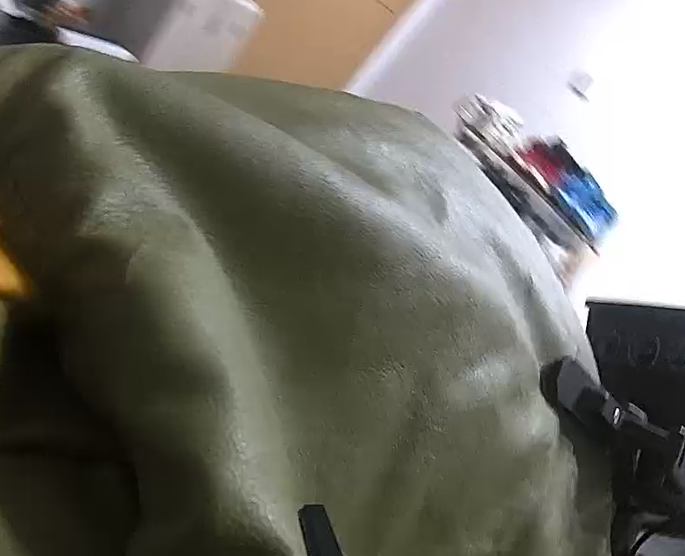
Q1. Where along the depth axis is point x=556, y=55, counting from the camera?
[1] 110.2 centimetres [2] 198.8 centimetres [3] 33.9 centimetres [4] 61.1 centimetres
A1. 2

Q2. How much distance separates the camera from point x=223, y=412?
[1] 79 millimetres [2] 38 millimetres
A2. 1

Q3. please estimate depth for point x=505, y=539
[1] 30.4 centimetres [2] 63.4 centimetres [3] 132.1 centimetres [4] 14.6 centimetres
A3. 4

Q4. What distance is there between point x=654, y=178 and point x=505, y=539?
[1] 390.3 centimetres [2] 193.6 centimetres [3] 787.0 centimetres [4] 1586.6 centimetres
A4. 2

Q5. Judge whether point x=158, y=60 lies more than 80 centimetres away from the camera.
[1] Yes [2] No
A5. 1

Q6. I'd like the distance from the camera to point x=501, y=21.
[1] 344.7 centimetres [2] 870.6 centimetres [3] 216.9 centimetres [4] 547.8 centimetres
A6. 3

